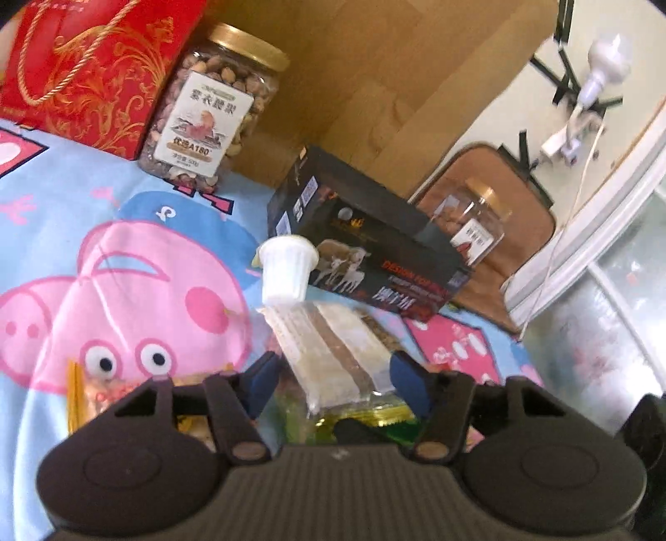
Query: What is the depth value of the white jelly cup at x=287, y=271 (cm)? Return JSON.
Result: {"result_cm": 21.1}
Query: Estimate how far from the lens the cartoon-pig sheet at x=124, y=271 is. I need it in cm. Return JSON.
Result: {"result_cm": 15.6}
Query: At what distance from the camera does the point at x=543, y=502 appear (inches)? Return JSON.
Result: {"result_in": 1.5}
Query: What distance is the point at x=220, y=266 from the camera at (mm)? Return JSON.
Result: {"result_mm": 214}
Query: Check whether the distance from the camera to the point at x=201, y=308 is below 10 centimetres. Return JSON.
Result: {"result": false}
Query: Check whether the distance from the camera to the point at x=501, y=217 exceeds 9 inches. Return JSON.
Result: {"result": true}
